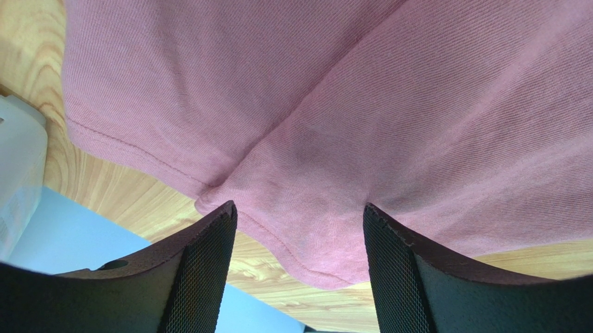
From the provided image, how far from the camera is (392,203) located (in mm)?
135

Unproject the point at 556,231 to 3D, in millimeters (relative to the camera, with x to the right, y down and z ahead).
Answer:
(101, 24, 117)

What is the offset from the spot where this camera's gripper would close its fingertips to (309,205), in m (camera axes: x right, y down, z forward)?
(0.005, -0.001, 0.003)

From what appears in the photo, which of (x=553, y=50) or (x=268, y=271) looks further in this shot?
(x=268, y=271)

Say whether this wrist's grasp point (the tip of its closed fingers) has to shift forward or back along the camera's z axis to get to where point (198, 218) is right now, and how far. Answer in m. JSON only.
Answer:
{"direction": "forward", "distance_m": 0.090}

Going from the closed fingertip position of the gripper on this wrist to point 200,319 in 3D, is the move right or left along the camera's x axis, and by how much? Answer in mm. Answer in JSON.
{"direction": "left", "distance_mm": 31}

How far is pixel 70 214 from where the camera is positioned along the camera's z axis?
32.2cm

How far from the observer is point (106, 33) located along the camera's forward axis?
0.347 ft

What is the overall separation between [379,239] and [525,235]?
63 mm

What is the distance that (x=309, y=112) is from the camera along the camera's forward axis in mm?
109

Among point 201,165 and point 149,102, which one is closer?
point 149,102

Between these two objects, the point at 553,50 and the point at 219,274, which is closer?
the point at 553,50

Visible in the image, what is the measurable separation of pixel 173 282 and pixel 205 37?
0.079 metres

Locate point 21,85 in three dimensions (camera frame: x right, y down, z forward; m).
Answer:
(-0.157, -0.048, 0.168)

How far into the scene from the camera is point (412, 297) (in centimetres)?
8.2

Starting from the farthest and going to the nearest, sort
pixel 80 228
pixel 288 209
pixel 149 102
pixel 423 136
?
pixel 80 228
pixel 288 209
pixel 149 102
pixel 423 136

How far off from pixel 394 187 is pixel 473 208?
3.6cm

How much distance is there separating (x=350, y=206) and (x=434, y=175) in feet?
0.147

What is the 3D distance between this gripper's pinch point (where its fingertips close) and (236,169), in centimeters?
3.7

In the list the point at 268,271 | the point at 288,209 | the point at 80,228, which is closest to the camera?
the point at 288,209

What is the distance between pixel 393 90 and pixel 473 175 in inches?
1.76

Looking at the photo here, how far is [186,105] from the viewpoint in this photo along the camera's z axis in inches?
5.06

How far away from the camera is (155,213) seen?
26.0cm

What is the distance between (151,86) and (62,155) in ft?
0.507

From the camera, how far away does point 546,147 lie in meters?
0.094

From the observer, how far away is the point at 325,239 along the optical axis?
6.78 inches

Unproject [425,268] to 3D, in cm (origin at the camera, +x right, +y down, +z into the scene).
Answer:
(3.1, 2.5, 7.4)
